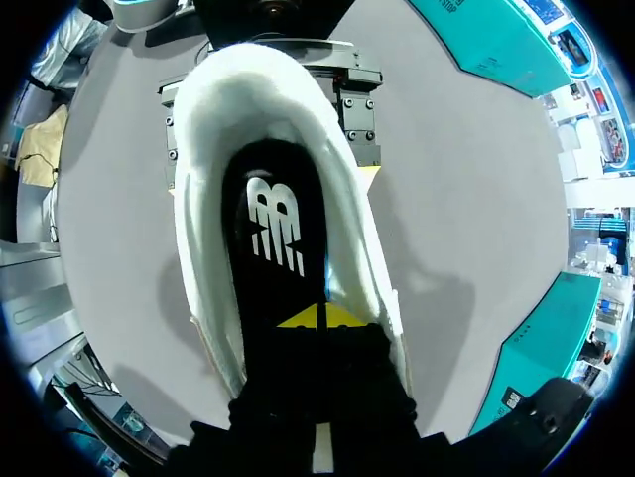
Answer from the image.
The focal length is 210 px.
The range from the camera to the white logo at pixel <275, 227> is 117mm.
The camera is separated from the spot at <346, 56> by 88mm.
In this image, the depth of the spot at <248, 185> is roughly 110mm.
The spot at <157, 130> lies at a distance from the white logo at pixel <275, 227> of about 159mm.
